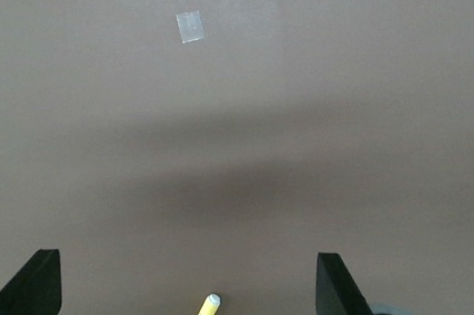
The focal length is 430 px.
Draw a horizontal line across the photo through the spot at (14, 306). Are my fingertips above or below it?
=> In the photo, the fingertips are above the spot at (14, 306).
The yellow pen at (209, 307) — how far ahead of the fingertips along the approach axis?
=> Around 11.7 in to go.
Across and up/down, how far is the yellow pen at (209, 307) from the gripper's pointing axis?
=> Shift 0.1 in right and 7.8 in down.
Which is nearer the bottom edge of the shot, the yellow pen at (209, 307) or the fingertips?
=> The yellow pen at (209, 307) is nearer the bottom of the shot than the fingertips.
